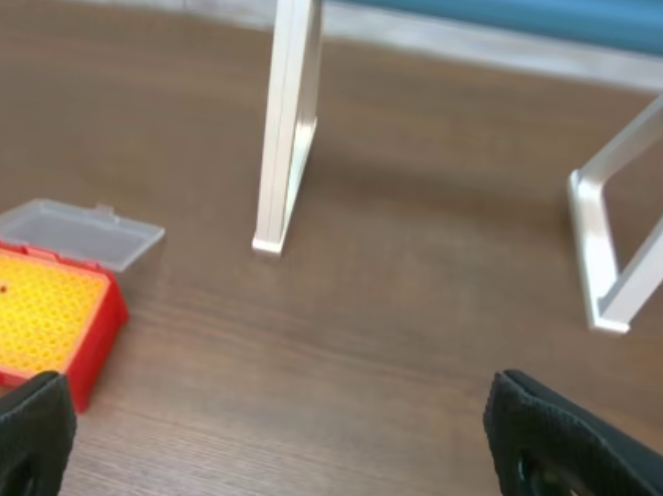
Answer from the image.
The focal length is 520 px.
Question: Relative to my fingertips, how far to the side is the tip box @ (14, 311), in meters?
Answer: 0.181 left

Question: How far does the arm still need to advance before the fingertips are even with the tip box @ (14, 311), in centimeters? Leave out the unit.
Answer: 19.7

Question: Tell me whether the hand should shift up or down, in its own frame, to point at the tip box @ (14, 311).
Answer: down

